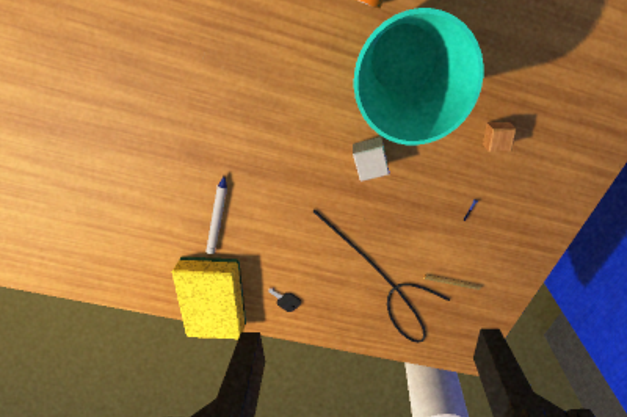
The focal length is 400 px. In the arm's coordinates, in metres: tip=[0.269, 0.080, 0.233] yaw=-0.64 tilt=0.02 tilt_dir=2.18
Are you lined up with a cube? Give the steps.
Cube: at (370, 159)
Where the gripper would land: (359, 128)
Error right in the image ≈ 0.010 m
Error up in the image ≈ -0.020 m
Image right, in the arm's axes = (cos(yaw), sin(yaw)) = (cos(-0.64), sin(-0.64)) = (0.802, -0.597)
Image up, in the arm's axes = (-sin(yaw), cos(yaw)) = (0.597, 0.802)
Move = error right × image right + error up × image up = 0.010 × (0.802, -0.597) + (-0.020) × (0.597, 0.802) = (-0.004, -0.022) m
New position = tip + move = (0.269, 0.080) + (-0.004, -0.022) = (0.265, 0.058) m
Length of the move = √((-0.004)² + (-0.022)²) = 0.022 m
Lined up (within 0.02 m)? 0.022 ≥ 0.02, so no
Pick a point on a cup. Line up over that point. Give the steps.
Cup: at (419, 76)
Where the gripper would land: (359, 128)
Error right in the image ≈ 0.053 m
Error up in the image ≈ 0.048 m
Image right, in the arm's axes = (cos(yaw), sin(yaw)) = (cos(-0.64), sin(-0.64)) = (0.802, -0.597)
Image up, in the arm's axes = (-sin(yaw), cos(yaw)) = (0.597, 0.802)
Move = error right × image right + error up × image up = 0.053 × (0.802, -0.597) + 0.048 × (0.597, 0.802) = (0.071, 0.007) m
New position = tip + move = (0.269, 0.080) + (0.071, 0.007) = (0.340, 0.087) m
Length of the move = √(0.071² + 0.007²) = 0.071 m
Already lined up (within 0.02 m)? 0.071 ≥ 0.02, so no
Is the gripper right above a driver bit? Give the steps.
Driver bit: at (452, 282)
Where the gripper would land: (359, 128)
Error right in the image ≈ 0.114 m
Error up in the image ≈ -0.187 m
Image right, in the arm's axes = (cos(yaw), sin(yaw)) = (cos(-0.64), sin(-0.64)) = (0.802, -0.597)
Image up, in the arm's axes = (-sin(yaw), cos(yaw)) = (0.597, 0.802)
Move = error right × image right + error up × image up = 0.114 × (0.802, -0.597) + (-0.187) × (0.597, 0.802) = (-0.020, -0.218) m
New position = tip + move = (0.269, 0.080) + (-0.020, -0.218) = (0.249, -0.138) m
Length of the move = √((-0.020)² + (-0.218)²) = 0.219 m
Lined up (within 0.02 m)? 0.219 ≥ 0.02, so no
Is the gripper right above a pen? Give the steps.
Pen: at (217, 215)
Where the gripper would land: (359, 128)
Error right in the image ≈ -0.151 m
Error up in the image ≈ -0.091 m
Image right, in the arm's axes = (cos(yaw), sin(yaw)) = (cos(-0.64), sin(-0.64)) = (0.802, -0.597)
Image up, in the arm's axes = (-sin(yaw), cos(yaw)) = (0.597, 0.802)
Move = error right × image right + error up × image up = -0.151 × (0.802, -0.597) + (-0.091) × (0.597, 0.802) = (-0.175, 0.017) m
New position = tip + move = (0.269, 0.080) + (-0.175, 0.017) = (0.094, 0.097) m
Length of the move = √((-0.175)² + 0.017²) = 0.176 m
Lined up (within 0.02 m)? 0.176 ≥ 0.02, so no
